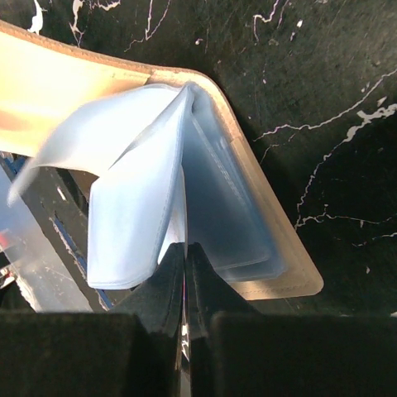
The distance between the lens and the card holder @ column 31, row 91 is 133 millimeters.
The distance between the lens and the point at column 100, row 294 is 331 millimeters.
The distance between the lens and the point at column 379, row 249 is 107 millimeters.
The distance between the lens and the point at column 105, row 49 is 157 millimeters.
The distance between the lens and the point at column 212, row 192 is 135 millimeters.
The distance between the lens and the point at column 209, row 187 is 135 millimeters.
